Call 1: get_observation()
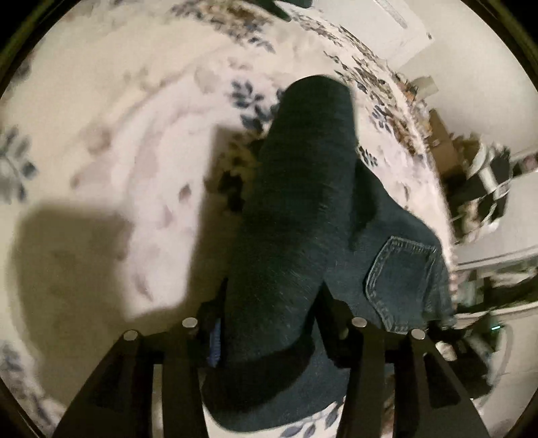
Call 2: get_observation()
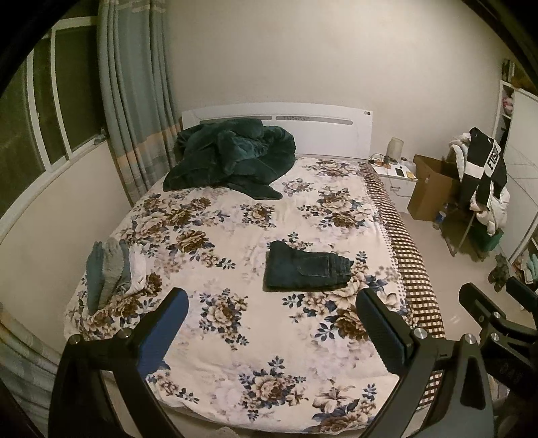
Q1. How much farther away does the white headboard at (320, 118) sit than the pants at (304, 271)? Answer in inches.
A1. approximately 32.1in

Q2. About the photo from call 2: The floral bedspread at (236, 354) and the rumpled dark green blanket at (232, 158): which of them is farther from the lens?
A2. the rumpled dark green blanket

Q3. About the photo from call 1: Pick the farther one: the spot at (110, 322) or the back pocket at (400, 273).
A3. the back pocket at (400, 273)

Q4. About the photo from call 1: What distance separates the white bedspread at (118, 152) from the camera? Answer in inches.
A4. approximately 3.6in

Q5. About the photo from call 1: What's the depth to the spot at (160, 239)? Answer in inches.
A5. approximately 3.9in

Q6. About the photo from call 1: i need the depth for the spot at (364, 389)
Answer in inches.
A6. approximately 1.6in

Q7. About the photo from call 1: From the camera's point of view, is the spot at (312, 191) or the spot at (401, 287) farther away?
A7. the spot at (401, 287)

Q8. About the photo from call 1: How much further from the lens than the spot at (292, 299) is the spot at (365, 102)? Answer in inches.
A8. approximately 8.7in

